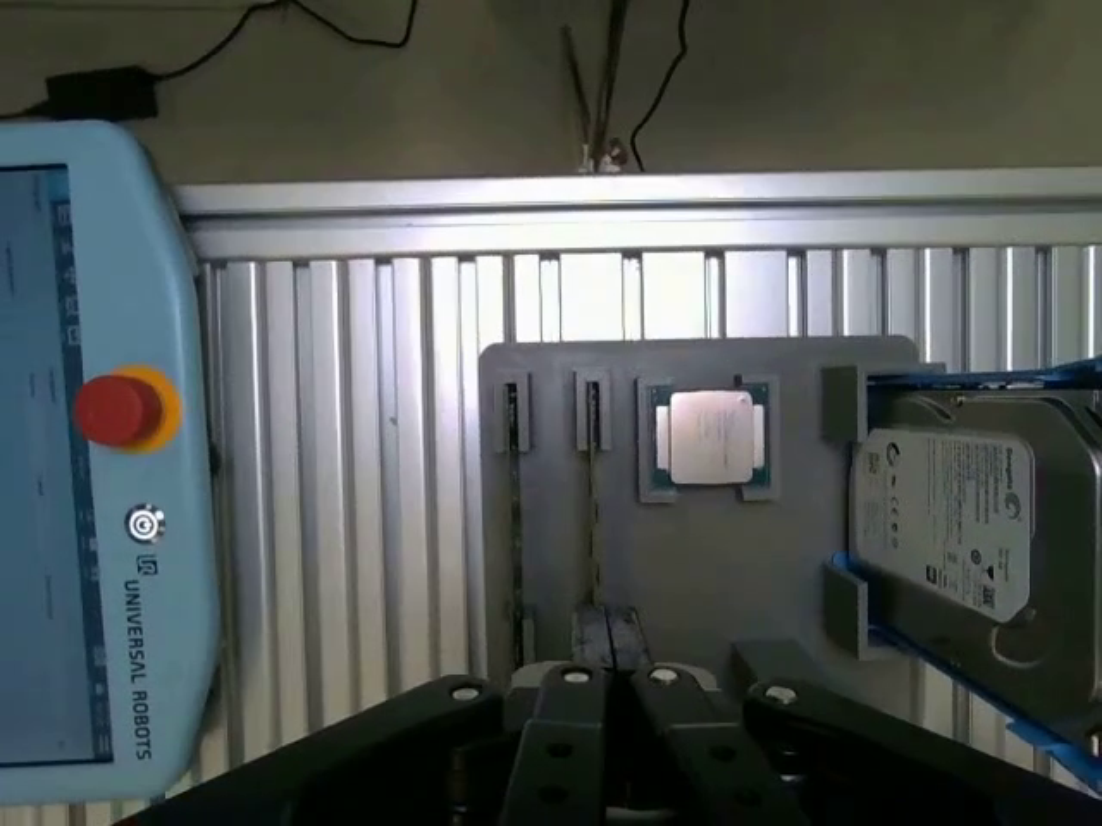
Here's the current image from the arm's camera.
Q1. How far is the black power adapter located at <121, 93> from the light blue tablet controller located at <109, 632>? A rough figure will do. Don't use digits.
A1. One hundred twenty-one centimetres.

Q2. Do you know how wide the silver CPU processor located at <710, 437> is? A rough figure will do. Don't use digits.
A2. Five centimetres.

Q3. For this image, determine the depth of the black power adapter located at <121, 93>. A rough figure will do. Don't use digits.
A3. One hundred fifteen centimetres.

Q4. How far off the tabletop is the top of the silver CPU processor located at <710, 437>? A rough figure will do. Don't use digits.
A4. Two centimetres.

